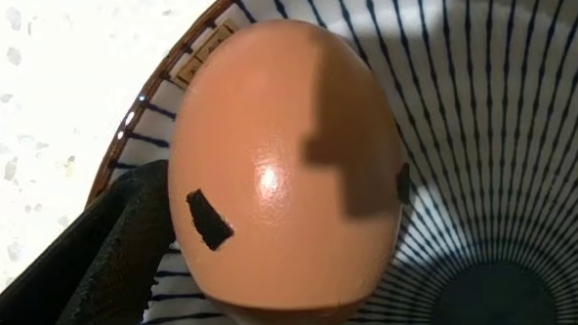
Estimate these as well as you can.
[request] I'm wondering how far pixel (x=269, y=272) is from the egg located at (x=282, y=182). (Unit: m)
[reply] 0.013 m
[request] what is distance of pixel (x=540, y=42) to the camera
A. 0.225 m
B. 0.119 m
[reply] B
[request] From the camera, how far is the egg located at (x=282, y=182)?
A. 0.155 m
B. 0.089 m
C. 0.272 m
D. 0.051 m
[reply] B
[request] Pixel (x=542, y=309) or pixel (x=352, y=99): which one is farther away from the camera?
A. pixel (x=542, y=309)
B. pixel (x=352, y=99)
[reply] A
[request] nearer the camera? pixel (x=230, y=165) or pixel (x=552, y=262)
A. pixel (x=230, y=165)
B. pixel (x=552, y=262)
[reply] A
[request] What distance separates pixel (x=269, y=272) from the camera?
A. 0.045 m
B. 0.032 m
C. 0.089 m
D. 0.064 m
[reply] C
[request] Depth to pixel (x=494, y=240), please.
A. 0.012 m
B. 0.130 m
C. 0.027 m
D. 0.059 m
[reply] B
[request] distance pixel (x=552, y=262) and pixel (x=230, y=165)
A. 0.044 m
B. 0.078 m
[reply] B
